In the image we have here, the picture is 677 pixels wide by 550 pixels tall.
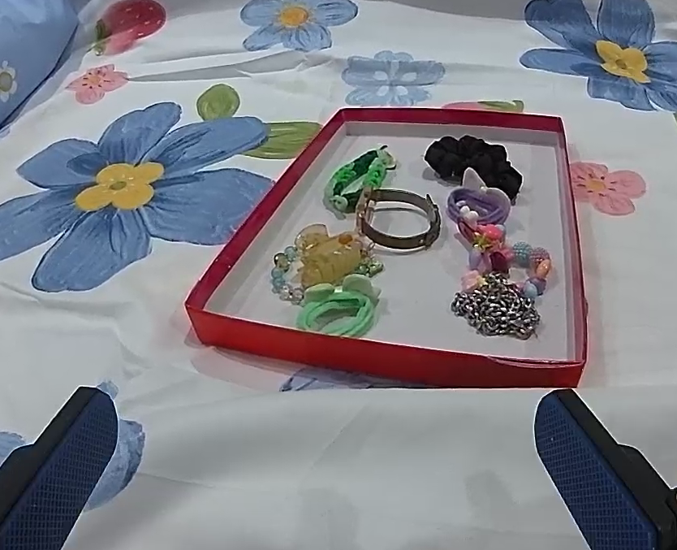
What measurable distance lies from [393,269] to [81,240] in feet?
0.79

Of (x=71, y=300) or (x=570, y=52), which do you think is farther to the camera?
(x=570, y=52)

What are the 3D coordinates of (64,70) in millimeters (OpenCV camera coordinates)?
(-382, -282, 581)

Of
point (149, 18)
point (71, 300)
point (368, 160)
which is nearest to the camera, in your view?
point (71, 300)

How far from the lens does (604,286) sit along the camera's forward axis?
0.28m

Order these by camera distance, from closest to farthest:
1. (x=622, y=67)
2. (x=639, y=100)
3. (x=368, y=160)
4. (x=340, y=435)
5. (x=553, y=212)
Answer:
1. (x=340, y=435)
2. (x=553, y=212)
3. (x=368, y=160)
4. (x=639, y=100)
5. (x=622, y=67)

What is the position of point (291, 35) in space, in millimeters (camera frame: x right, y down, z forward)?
(-56, -291, 559)

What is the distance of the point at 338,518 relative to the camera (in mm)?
161

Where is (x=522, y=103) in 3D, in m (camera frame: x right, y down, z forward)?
(0.184, -0.168, 0.455)

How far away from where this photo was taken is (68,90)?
53.6 cm

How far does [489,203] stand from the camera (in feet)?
1.10

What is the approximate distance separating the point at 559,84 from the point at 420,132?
18.8cm

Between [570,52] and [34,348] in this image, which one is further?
[570,52]

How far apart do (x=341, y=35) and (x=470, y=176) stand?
0.31 meters

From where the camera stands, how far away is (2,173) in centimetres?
43.2

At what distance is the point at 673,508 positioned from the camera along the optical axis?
63 millimetres

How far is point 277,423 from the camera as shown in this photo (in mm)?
184

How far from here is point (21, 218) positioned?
0.38 m

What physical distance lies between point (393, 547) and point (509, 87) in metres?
0.47

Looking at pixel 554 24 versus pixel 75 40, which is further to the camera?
pixel 75 40

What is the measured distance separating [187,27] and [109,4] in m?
0.14

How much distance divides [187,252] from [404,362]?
0.18 m

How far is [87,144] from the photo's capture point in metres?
0.46
